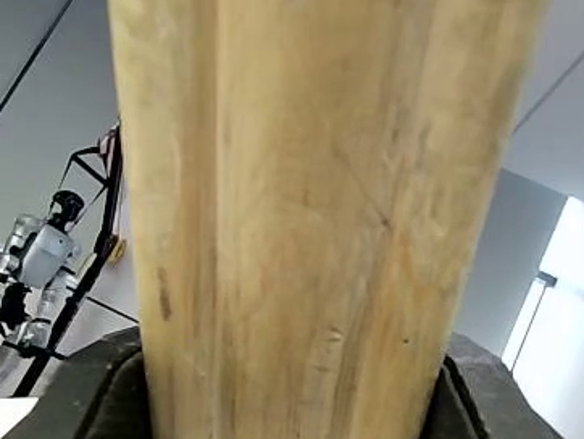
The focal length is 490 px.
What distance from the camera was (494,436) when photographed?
57mm

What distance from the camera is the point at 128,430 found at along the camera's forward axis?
2.62 inches

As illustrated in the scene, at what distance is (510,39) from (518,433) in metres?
0.045

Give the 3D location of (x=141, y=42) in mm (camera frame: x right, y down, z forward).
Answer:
(-16, -19, 57)

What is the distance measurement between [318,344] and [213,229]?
2.0 cm

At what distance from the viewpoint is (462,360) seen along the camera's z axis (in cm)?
7.1

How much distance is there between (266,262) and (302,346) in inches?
0.50

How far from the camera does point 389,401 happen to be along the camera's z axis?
0.219 ft

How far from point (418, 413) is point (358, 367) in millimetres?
13

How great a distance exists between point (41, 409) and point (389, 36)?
0.200 feet

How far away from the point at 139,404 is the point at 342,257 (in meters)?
0.039

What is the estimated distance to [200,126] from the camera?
0.058 metres

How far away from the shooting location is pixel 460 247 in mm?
60

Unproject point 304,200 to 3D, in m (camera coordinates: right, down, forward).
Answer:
(0.001, -0.002, 0.059)

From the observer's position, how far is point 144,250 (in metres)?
0.063

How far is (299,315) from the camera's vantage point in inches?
2.46

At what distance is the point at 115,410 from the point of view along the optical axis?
6.4 centimetres

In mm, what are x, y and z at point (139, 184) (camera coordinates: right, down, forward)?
(-18, -4, 61)
